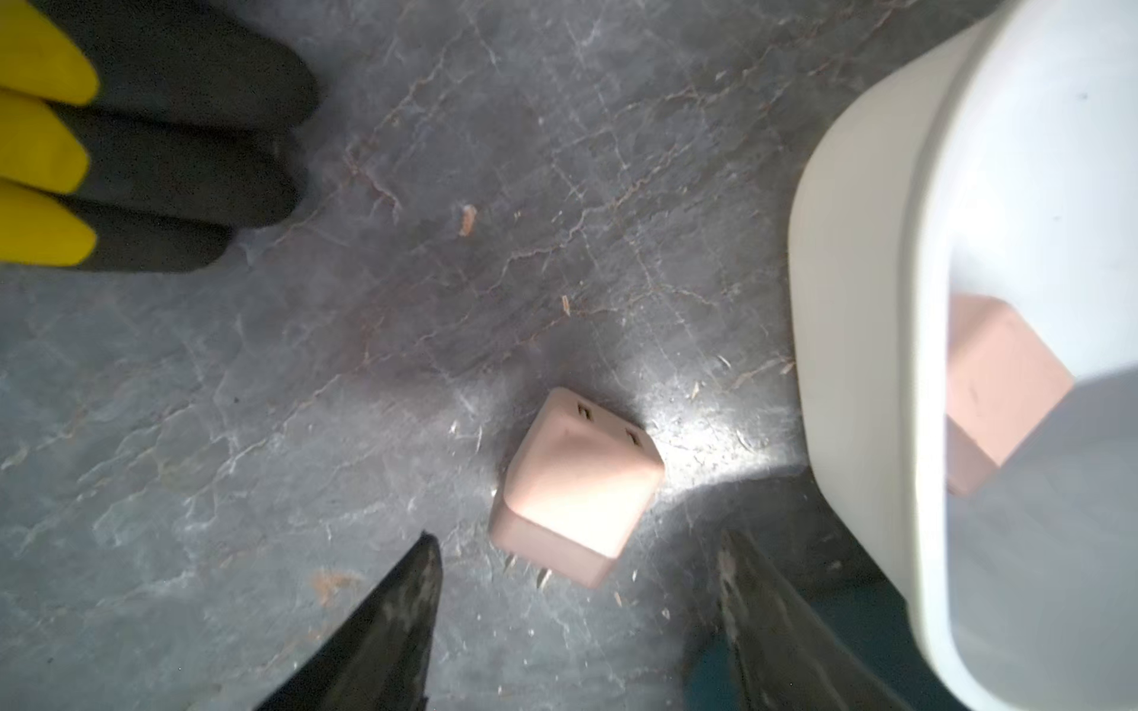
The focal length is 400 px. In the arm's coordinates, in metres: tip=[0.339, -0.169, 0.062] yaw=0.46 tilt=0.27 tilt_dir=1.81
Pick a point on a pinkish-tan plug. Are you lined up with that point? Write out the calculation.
Pinkish-tan plug: at (587, 467)
Spot straight below the gripper: (569, 531)
Gap right in the image ≈ 0.006 m
Gap up in the image ≈ 0.016 m
Image right, in the arm's axes = (cos(yaw), sin(yaw)) = (cos(0.46), sin(0.46)) = (0.896, 0.444)
Image up, in the arm's axes = (-sin(yaw), cos(yaw)) = (-0.444, 0.896)
Move = gap right × image right + gap up × image up = 0.006 × (0.896, 0.444) + 0.016 × (-0.444, 0.896) = (-0.002, 0.017) m
New position = tip + move = (0.339, -0.169) + (-0.002, 0.017) = (0.337, -0.152) m
Distance to move = √((-0.002)² + 0.017²) = 0.017 m
Lined up (within 0.02 m)? 0.017 < 0.02, so yes
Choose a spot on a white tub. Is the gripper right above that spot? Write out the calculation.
White tub: at (1021, 151)
Spot straight below the gripper: (569, 531)
Gap right in the image ≈ 0.143 m
Gap up in the image ≈ 0.099 m
Image right, in the arm's axes = (cos(yaw), sin(yaw)) = (cos(0.46), sin(0.46)) = (0.896, 0.444)
Image up, in the arm's axes = (-sin(yaw), cos(yaw)) = (-0.444, 0.896)
Move = gap right × image right + gap up × image up = 0.143 × (0.896, 0.444) + 0.099 × (-0.444, 0.896) = (0.084, 0.152) m
New position = tip + move = (0.339, -0.169) + (0.084, 0.152) = (0.423, -0.017) m
Distance to move = √(0.084² + 0.152²) = 0.174 m
Lined up (within 0.02 m)? 0.174 ≥ 0.02, so no
